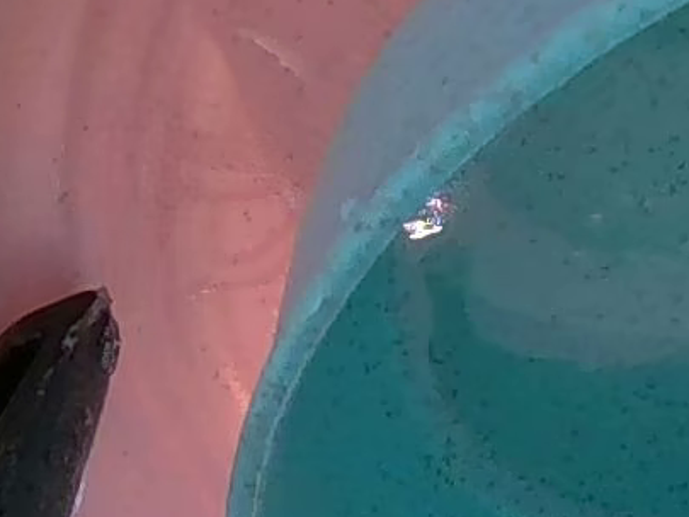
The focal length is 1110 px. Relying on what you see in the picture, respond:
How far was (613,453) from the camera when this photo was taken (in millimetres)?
148

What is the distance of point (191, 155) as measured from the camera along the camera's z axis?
0.134 m

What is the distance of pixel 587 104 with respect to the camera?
0.428 feet

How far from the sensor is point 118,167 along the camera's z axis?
0.431 ft

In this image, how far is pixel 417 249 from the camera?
136 millimetres

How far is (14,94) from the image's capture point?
119 millimetres

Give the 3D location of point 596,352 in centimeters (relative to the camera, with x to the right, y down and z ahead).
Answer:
(3.3, 1.3, 14.3)

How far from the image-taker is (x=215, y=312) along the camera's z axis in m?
0.143

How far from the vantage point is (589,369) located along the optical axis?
0.472ft

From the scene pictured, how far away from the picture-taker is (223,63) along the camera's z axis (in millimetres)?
131
